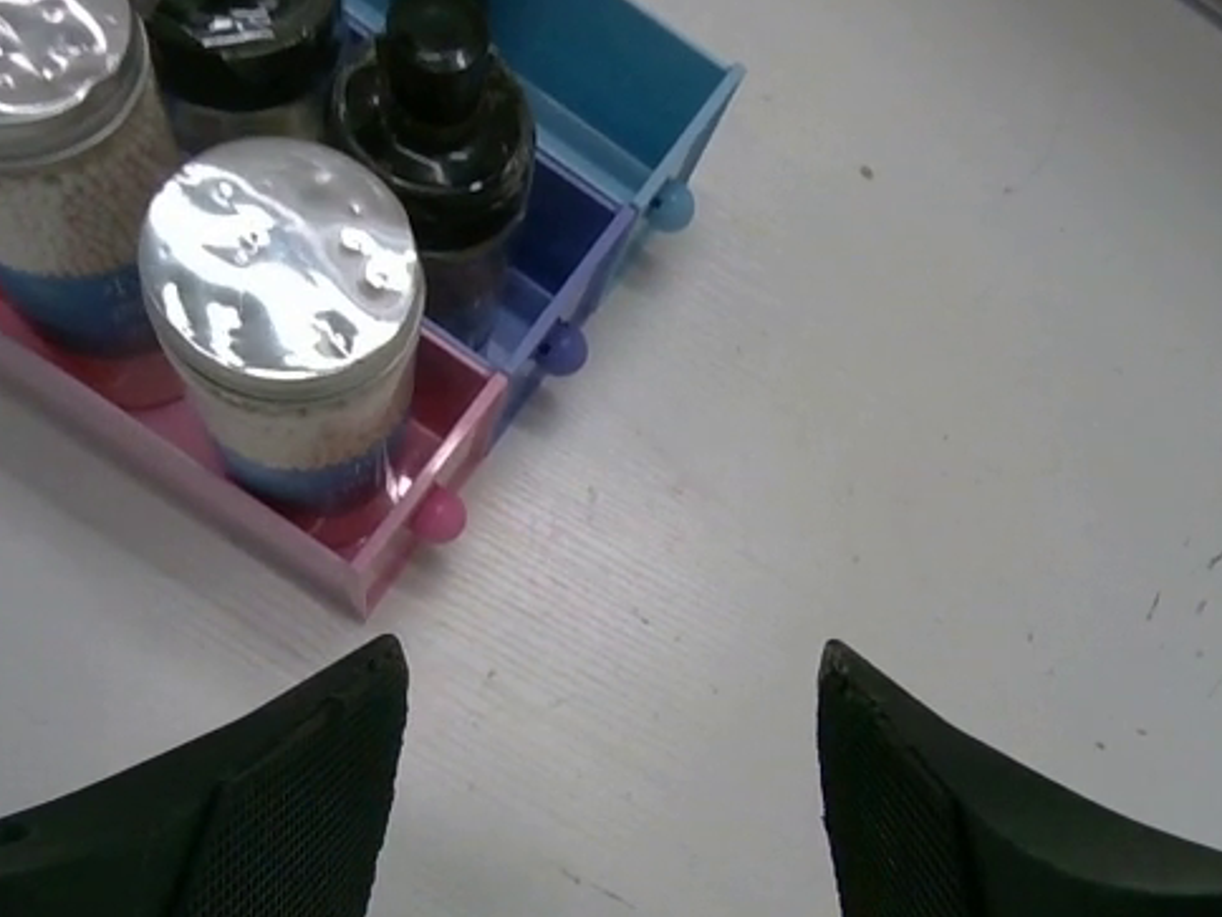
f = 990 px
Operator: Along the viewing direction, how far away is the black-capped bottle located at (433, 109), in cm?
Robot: The camera is 25.3 cm from the black-capped bottle located at (433, 109).
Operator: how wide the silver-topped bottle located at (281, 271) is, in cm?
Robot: Somewhere near 5.3 cm.
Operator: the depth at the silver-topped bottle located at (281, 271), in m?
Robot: 0.207 m.
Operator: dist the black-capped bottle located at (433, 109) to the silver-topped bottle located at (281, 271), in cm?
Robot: Best guess: 7.5 cm.
